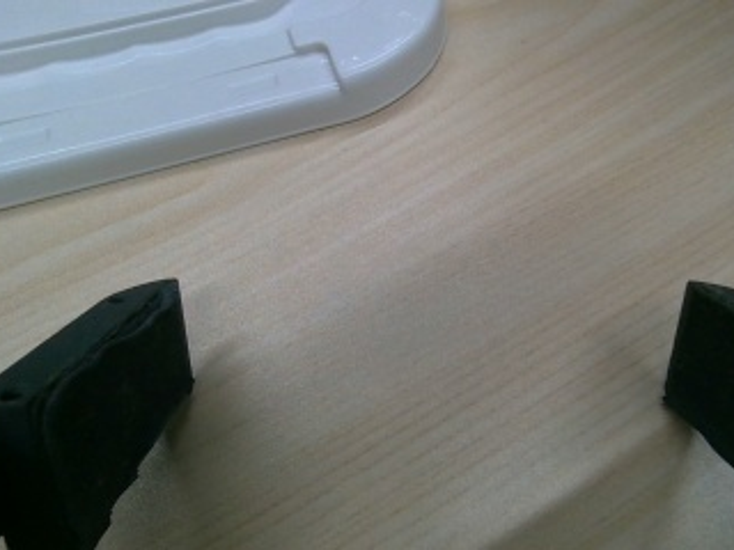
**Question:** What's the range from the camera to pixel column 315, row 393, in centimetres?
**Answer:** Approximately 10 centimetres.

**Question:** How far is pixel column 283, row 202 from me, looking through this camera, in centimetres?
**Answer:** Looks like 12 centimetres.

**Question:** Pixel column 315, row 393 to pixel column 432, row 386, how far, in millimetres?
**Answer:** About 23 millimetres, straight-line.

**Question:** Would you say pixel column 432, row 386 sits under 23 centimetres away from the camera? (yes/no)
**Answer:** Yes.

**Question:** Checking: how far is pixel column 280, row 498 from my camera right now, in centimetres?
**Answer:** I'd estimate 9 centimetres.

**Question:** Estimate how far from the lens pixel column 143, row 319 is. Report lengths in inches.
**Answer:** 3 inches.

